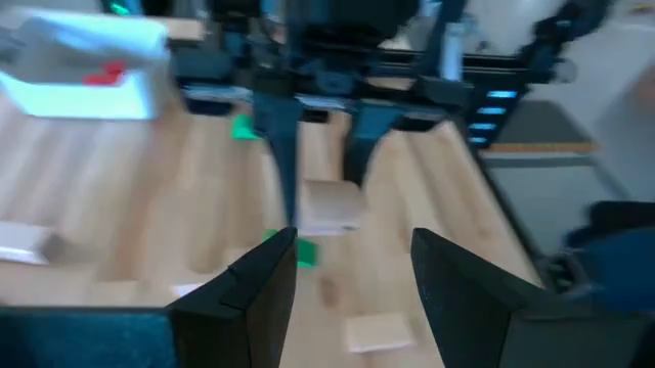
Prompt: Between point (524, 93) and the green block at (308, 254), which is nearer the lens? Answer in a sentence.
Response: Weighing the green block at (308, 254) against point (524, 93) for camera distance, the nearer is the green block at (308, 254).

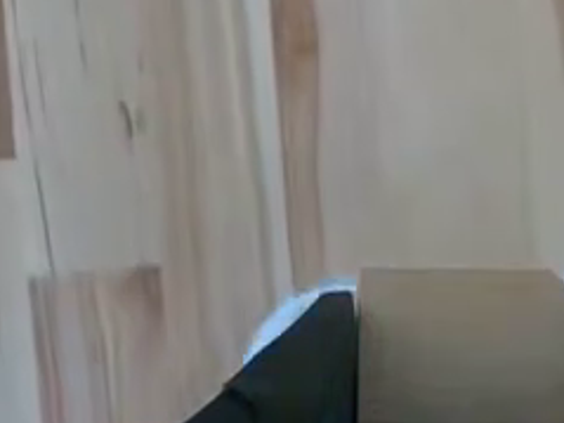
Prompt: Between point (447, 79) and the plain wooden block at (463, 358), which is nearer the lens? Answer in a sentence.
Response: Weighing the plain wooden block at (463, 358) against point (447, 79) for camera distance, the nearer is the plain wooden block at (463, 358).

